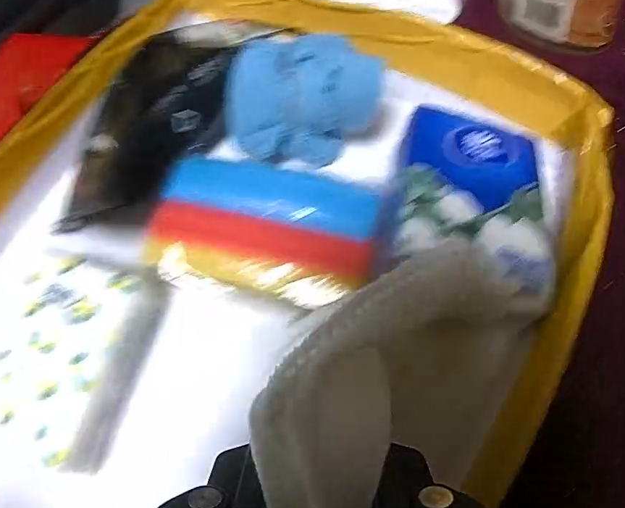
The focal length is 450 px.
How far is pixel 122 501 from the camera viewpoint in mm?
127

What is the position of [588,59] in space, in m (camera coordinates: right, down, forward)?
(0.160, -0.119, 0.208)

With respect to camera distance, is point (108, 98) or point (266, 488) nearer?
point (266, 488)

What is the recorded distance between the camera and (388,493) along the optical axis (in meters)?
0.082

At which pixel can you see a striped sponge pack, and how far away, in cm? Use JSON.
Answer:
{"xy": [262, 224], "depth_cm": 15.2}

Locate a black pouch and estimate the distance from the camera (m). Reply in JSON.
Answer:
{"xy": [155, 119], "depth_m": 0.165}

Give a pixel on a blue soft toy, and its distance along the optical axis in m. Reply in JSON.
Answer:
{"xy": [302, 93], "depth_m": 0.168}

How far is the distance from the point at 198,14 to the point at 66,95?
0.270ft

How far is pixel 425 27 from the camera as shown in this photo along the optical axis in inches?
6.50

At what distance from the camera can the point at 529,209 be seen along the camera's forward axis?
0.439ft

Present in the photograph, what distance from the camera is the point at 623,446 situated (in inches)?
4.50

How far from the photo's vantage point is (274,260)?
147mm

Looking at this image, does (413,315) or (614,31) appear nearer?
(413,315)

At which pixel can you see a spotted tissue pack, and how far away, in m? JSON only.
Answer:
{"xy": [60, 344], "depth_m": 0.133}

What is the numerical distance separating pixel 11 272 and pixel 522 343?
21.8 cm

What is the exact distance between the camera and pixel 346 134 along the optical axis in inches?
6.86

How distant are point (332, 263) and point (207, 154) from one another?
0.070 m

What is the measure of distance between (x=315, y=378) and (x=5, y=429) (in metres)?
0.121

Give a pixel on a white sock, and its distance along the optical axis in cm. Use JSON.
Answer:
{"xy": [372, 388], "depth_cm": 9.2}

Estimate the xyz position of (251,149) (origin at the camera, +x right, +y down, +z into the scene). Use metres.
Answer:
(-0.023, -0.041, 0.169)

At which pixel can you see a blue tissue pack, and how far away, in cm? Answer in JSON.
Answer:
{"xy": [469, 156], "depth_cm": 14.3}

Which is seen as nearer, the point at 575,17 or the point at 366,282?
the point at 366,282

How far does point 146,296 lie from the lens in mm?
143
